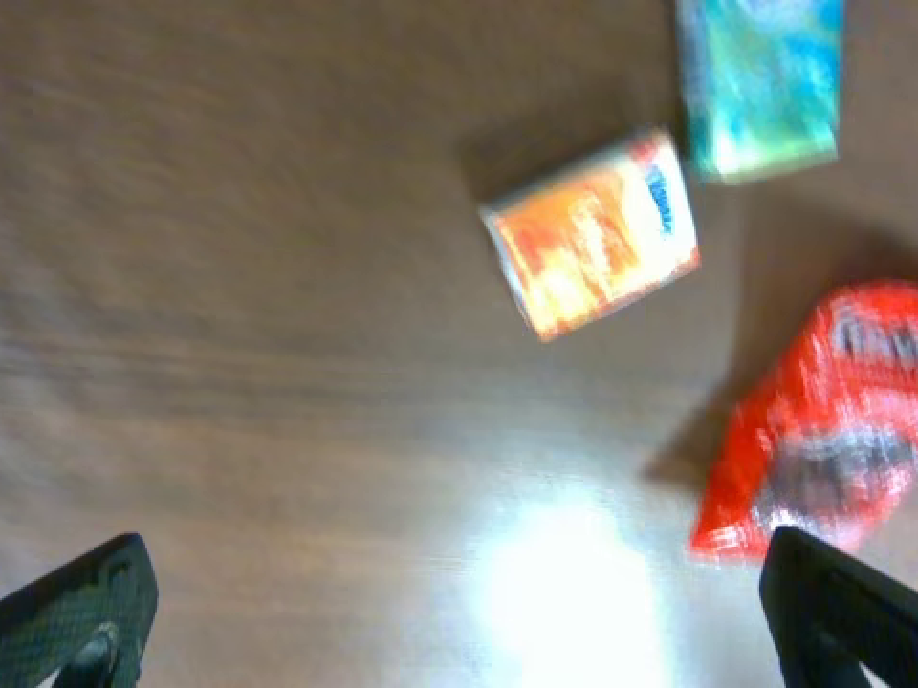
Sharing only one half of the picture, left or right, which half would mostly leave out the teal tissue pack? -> left
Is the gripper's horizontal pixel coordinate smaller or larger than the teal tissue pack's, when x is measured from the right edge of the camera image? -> larger
